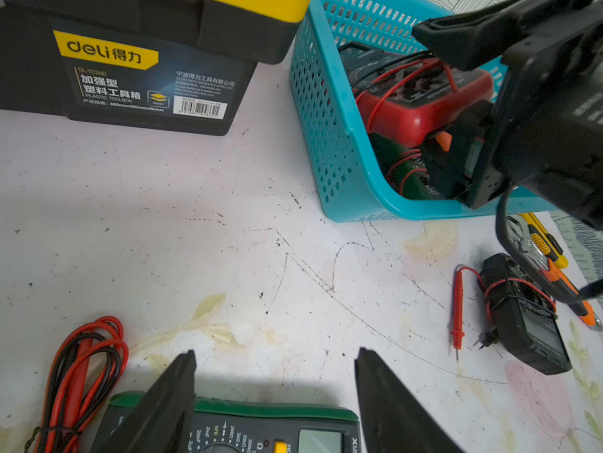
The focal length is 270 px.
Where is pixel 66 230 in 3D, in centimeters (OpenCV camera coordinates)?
(-16.5, 0.2, 17.3)

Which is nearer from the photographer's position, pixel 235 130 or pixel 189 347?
pixel 189 347

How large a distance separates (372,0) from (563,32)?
236mm

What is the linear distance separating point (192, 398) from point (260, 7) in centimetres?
17.2

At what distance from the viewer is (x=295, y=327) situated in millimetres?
229

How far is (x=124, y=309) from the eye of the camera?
0.18m

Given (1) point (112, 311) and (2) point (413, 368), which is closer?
(1) point (112, 311)

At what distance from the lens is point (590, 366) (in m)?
0.41

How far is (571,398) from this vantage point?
36.5 cm

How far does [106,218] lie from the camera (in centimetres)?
18.7

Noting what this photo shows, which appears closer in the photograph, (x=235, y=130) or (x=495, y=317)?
(x=235, y=130)

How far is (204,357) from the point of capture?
19.0 cm

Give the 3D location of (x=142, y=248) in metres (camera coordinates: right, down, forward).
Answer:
(-0.120, 0.015, 0.193)

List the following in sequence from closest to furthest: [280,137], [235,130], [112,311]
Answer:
[112,311] → [235,130] → [280,137]

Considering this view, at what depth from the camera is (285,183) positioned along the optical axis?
0.27 metres

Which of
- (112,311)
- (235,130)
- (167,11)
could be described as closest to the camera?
(167,11)

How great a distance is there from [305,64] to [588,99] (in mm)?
213

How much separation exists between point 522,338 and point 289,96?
0.34 meters

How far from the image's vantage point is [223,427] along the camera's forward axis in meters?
0.16

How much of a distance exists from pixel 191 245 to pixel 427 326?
25.0cm

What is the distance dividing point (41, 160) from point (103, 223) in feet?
0.21

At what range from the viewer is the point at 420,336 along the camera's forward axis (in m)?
0.29

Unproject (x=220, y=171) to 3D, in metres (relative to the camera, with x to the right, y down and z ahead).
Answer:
(-0.077, -0.049, 0.244)
